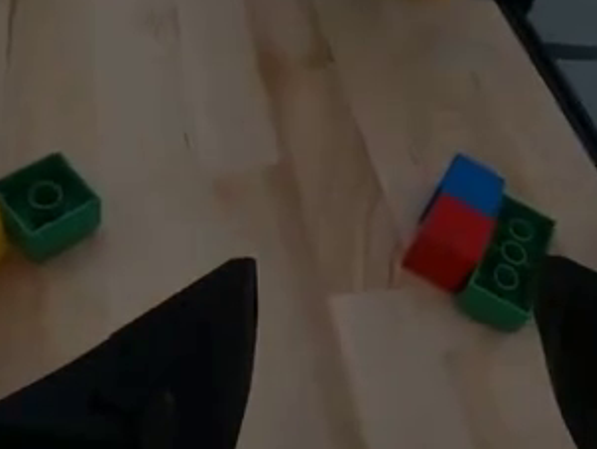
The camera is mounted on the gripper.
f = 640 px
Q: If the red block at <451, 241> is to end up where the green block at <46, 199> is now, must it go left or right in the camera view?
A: left
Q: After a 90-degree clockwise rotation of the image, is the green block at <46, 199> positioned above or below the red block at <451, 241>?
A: above
